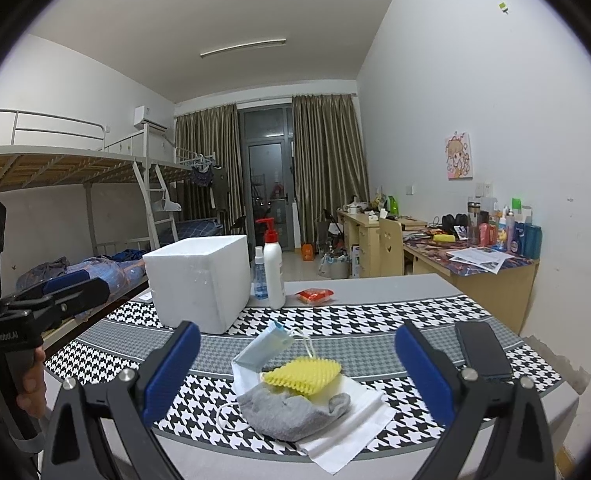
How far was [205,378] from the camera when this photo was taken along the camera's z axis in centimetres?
29.2

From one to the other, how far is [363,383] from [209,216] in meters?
4.14

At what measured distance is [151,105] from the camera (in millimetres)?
3021

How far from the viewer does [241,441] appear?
0.19 m

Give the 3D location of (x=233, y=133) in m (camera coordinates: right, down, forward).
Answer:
(-1.064, -1.865, 3.786)

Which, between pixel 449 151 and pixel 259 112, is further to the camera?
pixel 259 112

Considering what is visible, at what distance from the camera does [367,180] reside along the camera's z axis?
12.492 feet

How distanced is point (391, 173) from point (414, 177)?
64.1 centimetres

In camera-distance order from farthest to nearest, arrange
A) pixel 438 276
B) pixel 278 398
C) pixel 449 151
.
pixel 449 151
pixel 438 276
pixel 278 398

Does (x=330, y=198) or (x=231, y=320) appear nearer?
(x=231, y=320)

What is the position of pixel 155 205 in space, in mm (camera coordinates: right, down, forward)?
(-1374, -355, 2071)

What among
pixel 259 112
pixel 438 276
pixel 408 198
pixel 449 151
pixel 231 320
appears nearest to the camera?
pixel 231 320

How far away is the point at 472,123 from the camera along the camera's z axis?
104.2cm

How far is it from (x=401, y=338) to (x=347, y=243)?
290.5 cm

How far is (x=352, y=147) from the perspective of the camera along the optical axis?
147.74 inches

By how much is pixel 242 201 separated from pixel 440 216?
316.1cm

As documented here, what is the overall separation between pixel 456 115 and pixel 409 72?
870mm

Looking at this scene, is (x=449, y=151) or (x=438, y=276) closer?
(x=438, y=276)

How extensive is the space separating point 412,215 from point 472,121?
1245 millimetres

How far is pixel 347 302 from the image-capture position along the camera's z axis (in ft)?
1.71

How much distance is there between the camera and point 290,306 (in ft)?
1.74

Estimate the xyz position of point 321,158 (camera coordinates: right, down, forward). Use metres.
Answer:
(0.421, -1.359, 3.812)

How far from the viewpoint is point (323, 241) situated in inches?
143.29
